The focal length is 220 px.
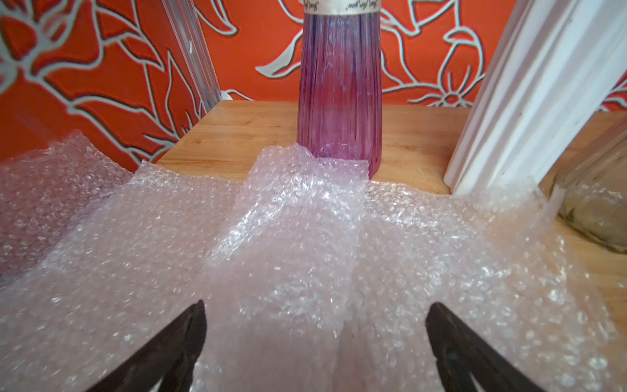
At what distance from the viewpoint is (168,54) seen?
1.276 ft

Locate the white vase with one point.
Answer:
(536, 102)

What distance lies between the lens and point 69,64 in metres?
0.259

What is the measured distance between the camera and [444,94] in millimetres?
426

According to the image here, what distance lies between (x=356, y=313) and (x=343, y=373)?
33mm

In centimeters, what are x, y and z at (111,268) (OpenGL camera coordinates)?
(-18.0, -6.4, -19.1)

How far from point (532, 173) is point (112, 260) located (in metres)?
0.387

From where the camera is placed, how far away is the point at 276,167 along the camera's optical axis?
0.203 meters

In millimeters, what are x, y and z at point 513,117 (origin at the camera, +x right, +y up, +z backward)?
(160, 56, -180)

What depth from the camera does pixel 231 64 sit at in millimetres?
457

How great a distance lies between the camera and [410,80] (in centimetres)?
41.9

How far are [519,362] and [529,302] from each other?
0.123 ft

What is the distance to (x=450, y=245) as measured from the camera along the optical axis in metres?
0.187

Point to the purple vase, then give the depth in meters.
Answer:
(338, 102), 0.201 meters

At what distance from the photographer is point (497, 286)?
6.22 inches

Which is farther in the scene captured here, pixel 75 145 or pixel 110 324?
pixel 75 145

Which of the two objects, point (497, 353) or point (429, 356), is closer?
point (497, 353)

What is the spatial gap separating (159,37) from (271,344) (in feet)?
1.544

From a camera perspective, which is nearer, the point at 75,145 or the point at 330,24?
the point at 330,24
